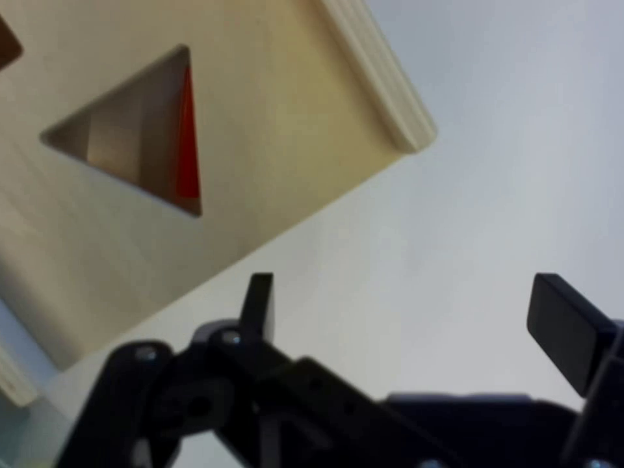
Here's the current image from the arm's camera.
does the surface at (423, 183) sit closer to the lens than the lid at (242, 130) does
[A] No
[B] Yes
[A]
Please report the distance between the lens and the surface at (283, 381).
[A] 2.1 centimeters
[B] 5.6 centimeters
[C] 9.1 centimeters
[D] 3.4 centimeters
[C]
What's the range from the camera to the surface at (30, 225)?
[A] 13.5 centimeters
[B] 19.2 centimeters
[A]
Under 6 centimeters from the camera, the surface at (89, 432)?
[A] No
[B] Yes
[A]
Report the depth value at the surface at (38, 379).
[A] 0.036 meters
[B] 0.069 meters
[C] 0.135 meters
[C]
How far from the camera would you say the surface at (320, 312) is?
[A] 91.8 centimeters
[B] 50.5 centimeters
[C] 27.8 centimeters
[C]
